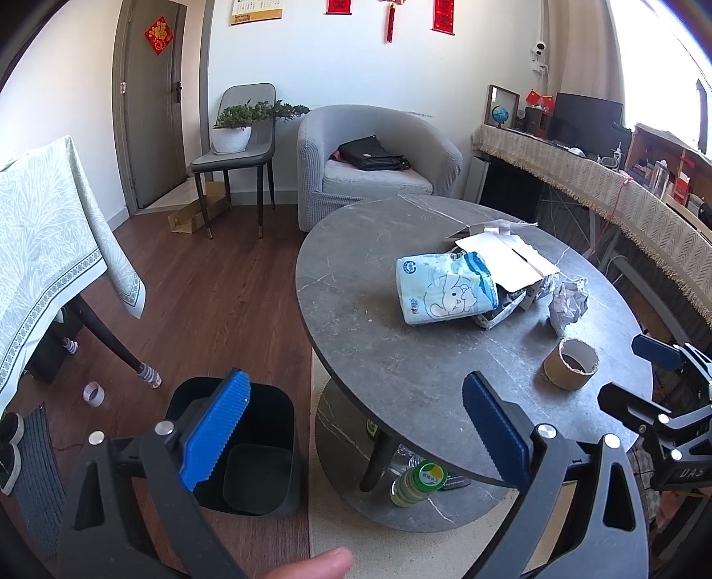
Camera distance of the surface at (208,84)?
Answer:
1.130m
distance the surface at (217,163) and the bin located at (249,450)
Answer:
1.193m
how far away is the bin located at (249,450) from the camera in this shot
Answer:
0.550m
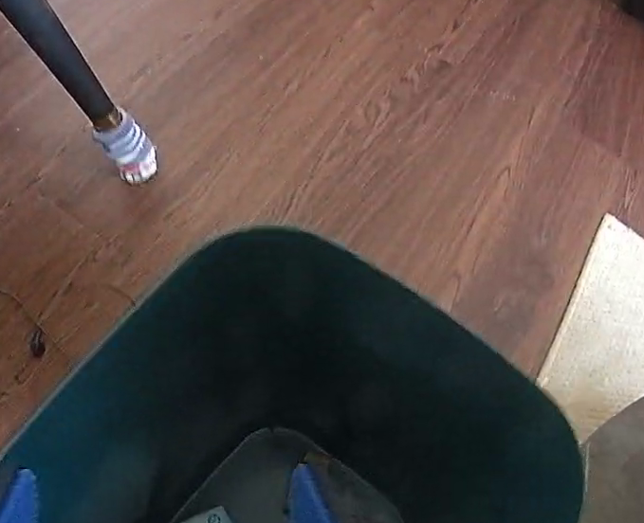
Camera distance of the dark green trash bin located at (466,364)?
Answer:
0.269m
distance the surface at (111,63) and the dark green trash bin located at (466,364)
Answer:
0.694m
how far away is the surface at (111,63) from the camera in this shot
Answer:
0.762m
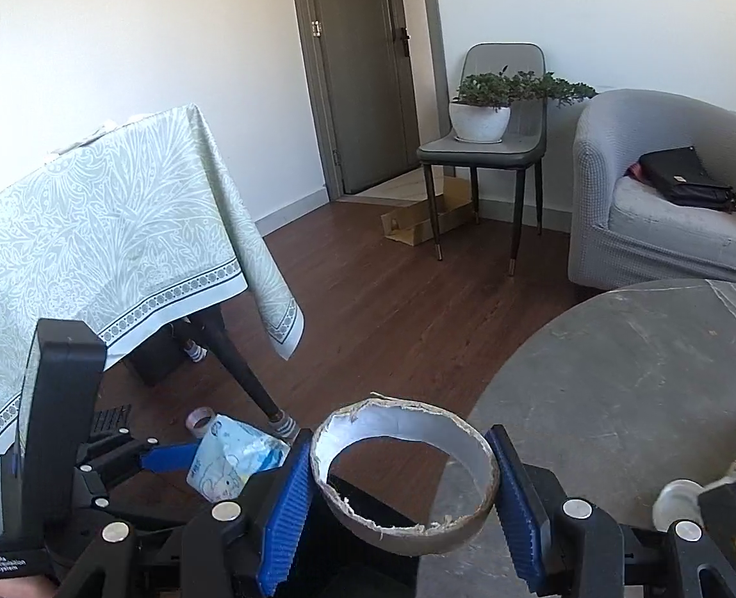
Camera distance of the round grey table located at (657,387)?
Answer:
0.186m
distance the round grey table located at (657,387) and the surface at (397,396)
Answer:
0.767m
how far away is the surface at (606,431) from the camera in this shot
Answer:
0.171m
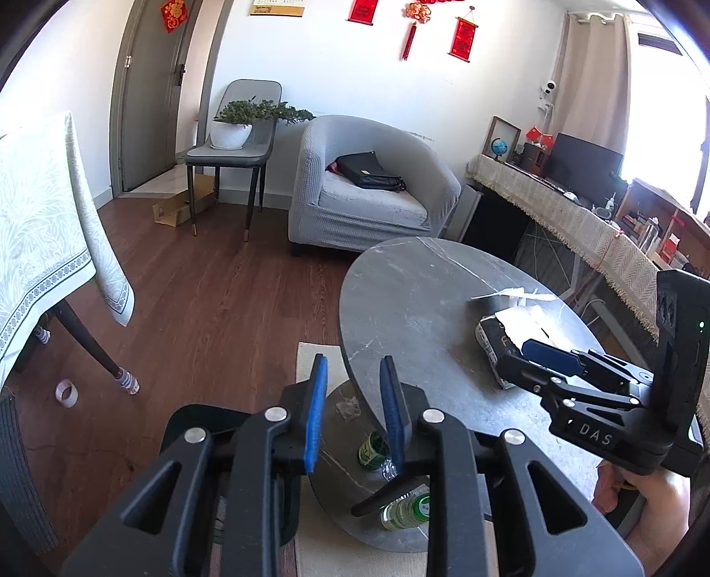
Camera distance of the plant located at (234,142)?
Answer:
1.096m
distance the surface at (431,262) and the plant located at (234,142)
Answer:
1.204m
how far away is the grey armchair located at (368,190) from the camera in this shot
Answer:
1.146m
